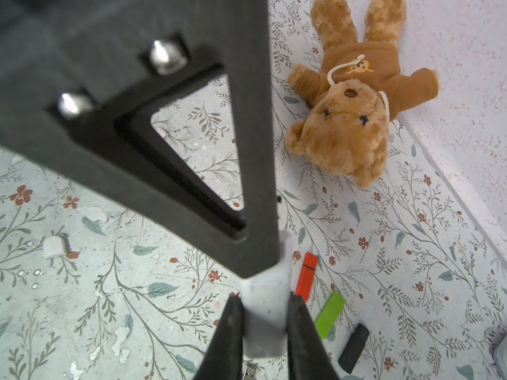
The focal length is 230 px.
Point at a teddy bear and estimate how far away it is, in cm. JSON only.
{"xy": [347, 121], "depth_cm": 28.9}
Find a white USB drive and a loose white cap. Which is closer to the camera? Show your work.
White USB drive: at (264, 319), depth ≈ 9.1 cm
Loose white cap: at (54, 248), depth ≈ 23.1 cm
Comparison: 9.1 < 23.1
Closer to the camera: white USB drive
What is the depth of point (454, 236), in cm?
40.1
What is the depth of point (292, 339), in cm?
7.4
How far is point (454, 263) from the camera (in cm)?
38.2
